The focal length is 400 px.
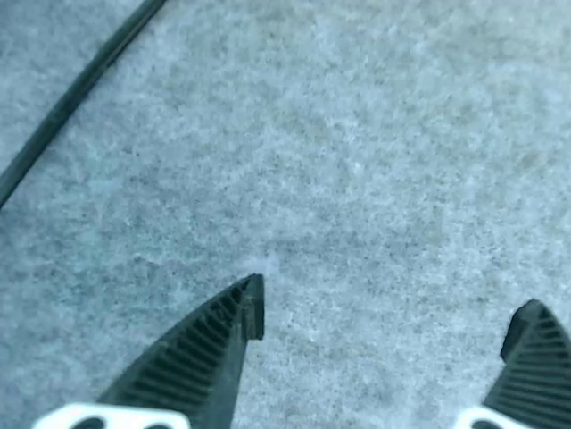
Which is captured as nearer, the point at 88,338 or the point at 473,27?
the point at 88,338

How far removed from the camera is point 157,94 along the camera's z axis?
0.459 ft

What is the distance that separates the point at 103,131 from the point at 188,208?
0.128 ft

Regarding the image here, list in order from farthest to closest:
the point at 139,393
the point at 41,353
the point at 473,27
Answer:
the point at 473,27 > the point at 41,353 > the point at 139,393

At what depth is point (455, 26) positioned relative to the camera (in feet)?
0.50

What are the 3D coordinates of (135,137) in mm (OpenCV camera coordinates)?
(-55, -26, 138)

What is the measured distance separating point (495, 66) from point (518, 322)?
9.8cm

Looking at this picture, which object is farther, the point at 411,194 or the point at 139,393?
the point at 411,194

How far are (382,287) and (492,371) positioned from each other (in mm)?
49

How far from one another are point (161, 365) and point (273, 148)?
8.1cm

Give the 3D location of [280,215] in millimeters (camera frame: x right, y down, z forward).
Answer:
(-5, 0, 140)

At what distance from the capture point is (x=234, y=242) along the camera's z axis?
13.8cm

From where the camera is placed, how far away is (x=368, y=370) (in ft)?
0.45

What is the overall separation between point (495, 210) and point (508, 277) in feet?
0.08

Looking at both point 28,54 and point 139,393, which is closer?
point 139,393

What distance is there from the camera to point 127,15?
14.2 cm

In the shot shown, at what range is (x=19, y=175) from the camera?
134 mm

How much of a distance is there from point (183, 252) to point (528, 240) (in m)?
0.12

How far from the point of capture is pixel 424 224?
14.4cm

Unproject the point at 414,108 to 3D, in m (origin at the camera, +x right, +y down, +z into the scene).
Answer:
(0.043, -0.039, 0.147)

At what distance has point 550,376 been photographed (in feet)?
0.27

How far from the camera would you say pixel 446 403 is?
0.457 ft

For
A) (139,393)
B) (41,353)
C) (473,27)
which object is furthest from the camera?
(473,27)
